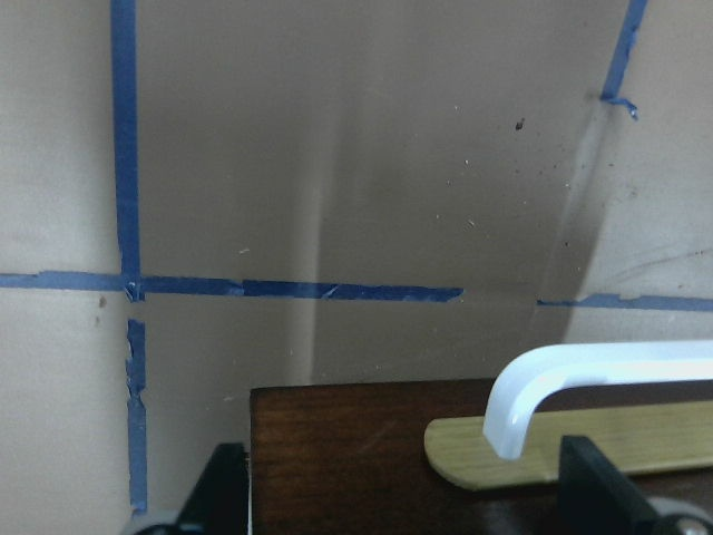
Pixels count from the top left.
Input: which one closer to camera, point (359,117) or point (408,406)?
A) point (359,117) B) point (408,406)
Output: B
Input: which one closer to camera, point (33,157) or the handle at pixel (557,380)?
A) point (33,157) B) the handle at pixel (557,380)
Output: B
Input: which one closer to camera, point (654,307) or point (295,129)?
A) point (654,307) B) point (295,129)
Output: B
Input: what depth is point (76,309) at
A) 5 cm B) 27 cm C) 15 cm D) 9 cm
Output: B
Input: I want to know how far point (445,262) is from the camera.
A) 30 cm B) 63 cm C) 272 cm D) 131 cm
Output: A
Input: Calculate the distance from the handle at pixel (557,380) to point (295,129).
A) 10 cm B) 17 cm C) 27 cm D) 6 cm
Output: B
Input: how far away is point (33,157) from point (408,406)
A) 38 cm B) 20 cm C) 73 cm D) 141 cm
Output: B
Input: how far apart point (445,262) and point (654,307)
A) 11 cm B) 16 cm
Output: B
